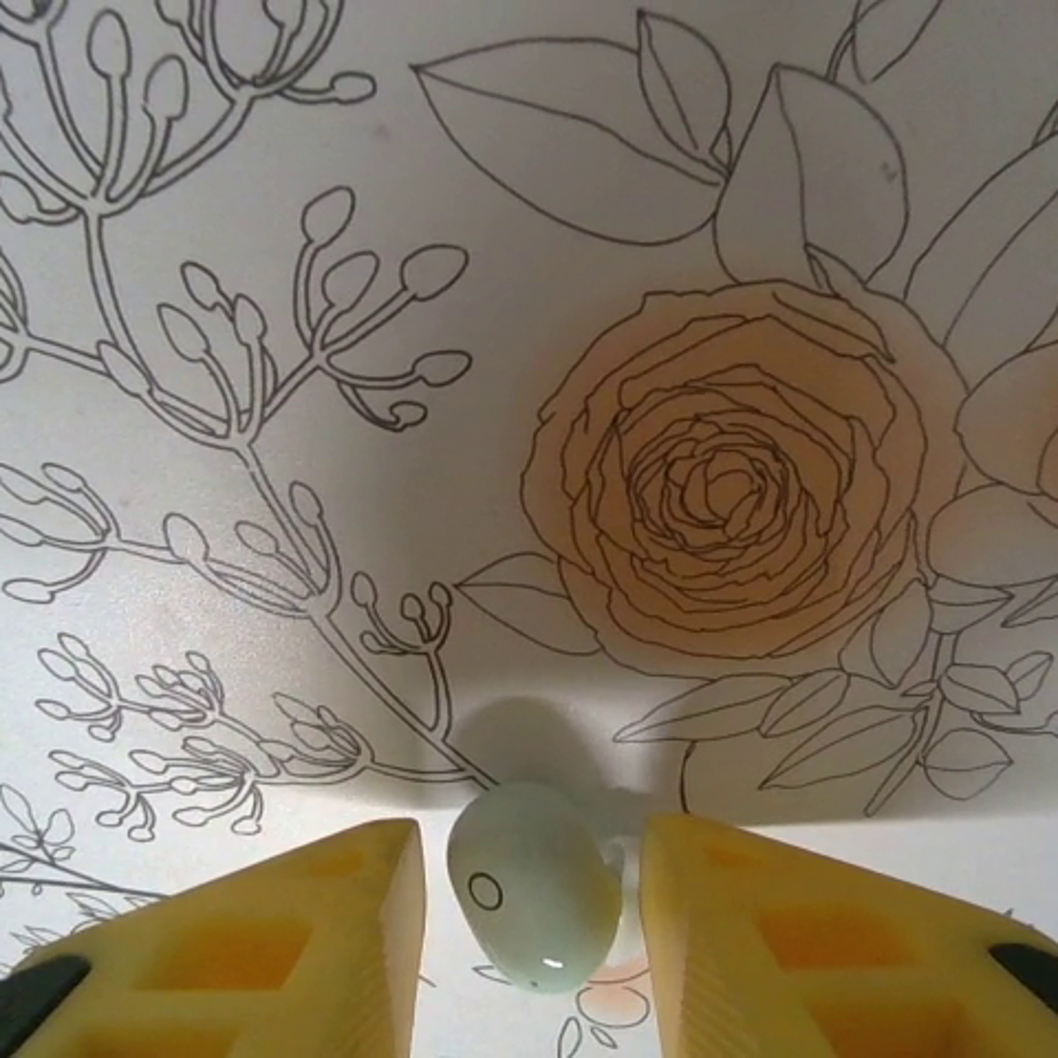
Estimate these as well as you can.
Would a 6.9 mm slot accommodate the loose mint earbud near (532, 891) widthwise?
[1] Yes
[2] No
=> 2
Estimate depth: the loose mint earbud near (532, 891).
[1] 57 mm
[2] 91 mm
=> 2
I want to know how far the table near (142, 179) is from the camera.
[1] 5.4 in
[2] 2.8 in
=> 2
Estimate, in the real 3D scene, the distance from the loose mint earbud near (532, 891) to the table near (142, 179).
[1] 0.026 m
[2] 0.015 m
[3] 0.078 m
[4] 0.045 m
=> 3
